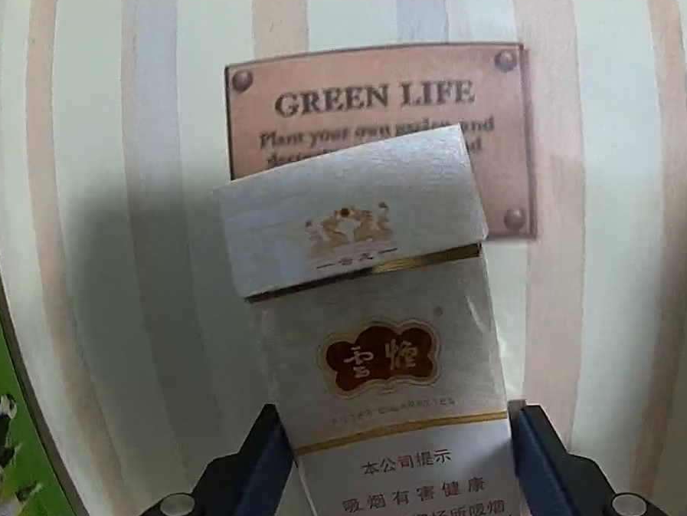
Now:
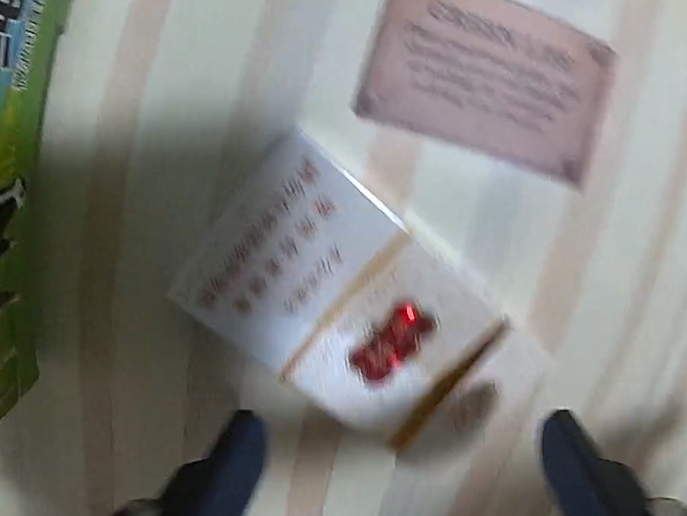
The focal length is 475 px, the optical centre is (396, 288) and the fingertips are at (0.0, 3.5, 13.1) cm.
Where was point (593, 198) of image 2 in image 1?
[559, 240]
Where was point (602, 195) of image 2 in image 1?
[571, 232]
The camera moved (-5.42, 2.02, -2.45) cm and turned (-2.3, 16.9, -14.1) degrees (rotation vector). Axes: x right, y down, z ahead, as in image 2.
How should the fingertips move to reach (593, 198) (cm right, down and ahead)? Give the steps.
Match in image 1: (559, 240)
Lens distortion: large, but it has little effect on this depth
Without the rotation = (559, 240) rotated by (2.3, -16.9, 14.1) degrees = (423, 246)
Parallax in x = 423 - 593 = -170 px
Pixels from centre = 423 - 396 = 27 px
Depth = (focal length * move right - pixels from centre * move ahead) / parallax = (475 * (-5.42) - 27 * (-2.45)) / (-170) = (-2574.5 - (-66.15)) / (-170) = -2508.35 / (-170) = 14.8 cm
Right of the camera ≈ 6.6 cm
Down from the camera ≈ -3.0 cm
From the fingertips = (right, down, depth) - fingertips = (6.6, -3.0, 14.8) - (0.0, 3.5, 13.1) = (6.6, -6.5, 1.7) cm
Would closing now pinch that exact spot? no
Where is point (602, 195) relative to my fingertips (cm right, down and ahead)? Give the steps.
Match in image 1: (571, 232)
Lens distortion: large, but it has little effect on this depth
Without the rotation = (571, 232) rotated by (2.3, -16.9, 14.1) degrees = (435, 242)
Parallax in x = 435 - 602 = -167 px
Pixels from centre = 435 - 396 = 39 px
Depth = (focal length * move right - pixels from centre * move ahead) / parallax = (475 * (-5.42) - 39 * (-2.45)) / (-167) = (-2574.5 - (-95.55)) / (-167) = -2478.95 / (-167) = 14.8 cm
Right of the camera ≈ 7.0 cm
Down from the camera ≈ -3.1 cm
From the fingertips = (right, down, depth) - fingertips = (7.0, -3.1, 14.8) - (0.0, 3.5, 13.1) = (7.0, -6.6, 1.7) cm
Would closing now pinch that exact spot? no
